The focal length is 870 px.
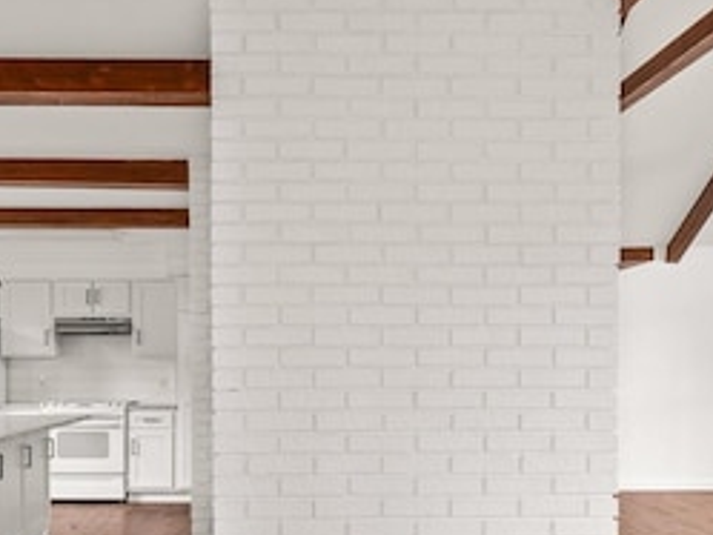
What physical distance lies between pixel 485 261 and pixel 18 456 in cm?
359

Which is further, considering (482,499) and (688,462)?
(688,462)

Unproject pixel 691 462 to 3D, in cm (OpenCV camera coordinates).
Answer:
(326, 195, 880)

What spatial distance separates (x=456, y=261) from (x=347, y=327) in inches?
16.3

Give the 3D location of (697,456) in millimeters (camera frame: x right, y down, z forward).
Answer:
(3309, 1892, 8808)

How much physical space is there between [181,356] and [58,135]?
351 cm

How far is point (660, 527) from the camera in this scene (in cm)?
669

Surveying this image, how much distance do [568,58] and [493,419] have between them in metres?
1.20

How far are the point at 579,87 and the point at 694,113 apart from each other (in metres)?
4.57

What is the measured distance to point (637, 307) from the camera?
29.3 ft

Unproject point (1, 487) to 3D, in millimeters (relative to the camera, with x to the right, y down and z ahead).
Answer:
(-2102, 1304, 4872)

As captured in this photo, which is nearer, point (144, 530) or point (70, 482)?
point (144, 530)

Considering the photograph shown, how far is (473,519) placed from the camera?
9.26 ft

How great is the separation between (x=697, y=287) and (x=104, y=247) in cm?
581

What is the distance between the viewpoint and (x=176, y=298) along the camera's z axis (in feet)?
27.2

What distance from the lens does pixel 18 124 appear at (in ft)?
14.9

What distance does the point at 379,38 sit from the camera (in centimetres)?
297

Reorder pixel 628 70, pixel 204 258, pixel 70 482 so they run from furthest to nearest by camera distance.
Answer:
pixel 70 482 > pixel 628 70 > pixel 204 258

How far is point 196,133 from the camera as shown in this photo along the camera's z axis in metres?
4.63

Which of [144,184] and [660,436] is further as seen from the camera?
[660,436]

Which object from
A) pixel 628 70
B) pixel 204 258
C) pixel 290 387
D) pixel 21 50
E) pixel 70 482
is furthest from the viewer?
pixel 70 482

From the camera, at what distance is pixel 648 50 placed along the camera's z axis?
18.4 feet

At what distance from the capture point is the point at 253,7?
9.66 feet
